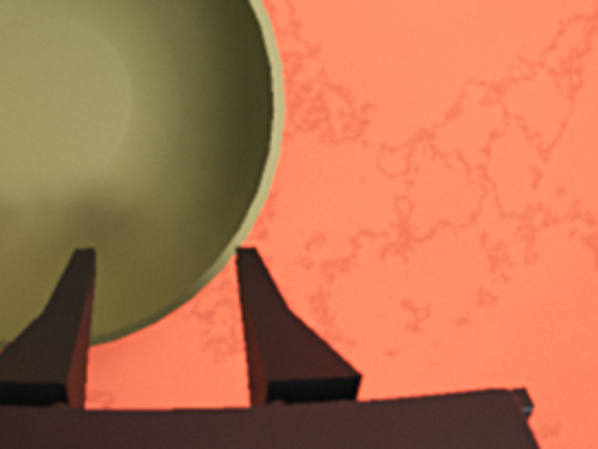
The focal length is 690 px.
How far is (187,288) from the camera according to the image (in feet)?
0.62

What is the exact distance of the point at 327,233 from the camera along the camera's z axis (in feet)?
0.78

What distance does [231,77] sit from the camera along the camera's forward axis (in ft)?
0.64

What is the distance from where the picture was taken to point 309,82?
224mm

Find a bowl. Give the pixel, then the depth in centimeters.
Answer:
[38, 99], 20.1 centimeters
